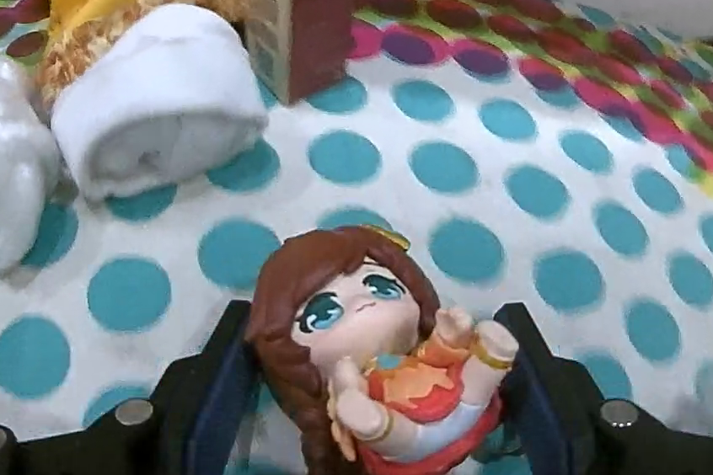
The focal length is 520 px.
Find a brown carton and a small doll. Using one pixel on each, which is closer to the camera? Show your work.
Brown carton: at (309, 4), depth ≈ 15.8 cm
Small doll: at (377, 349), depth ≈ 9.1 cm
Comparison: 9.1 < 15.8
Answer: small doll
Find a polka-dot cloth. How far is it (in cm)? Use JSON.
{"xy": [469, 164], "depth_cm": 18.3}
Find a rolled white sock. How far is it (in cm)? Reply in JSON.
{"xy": [158, 97], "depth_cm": 12.6}
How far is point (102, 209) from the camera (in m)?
0.14
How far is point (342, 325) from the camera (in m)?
0.09
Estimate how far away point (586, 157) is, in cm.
19.7
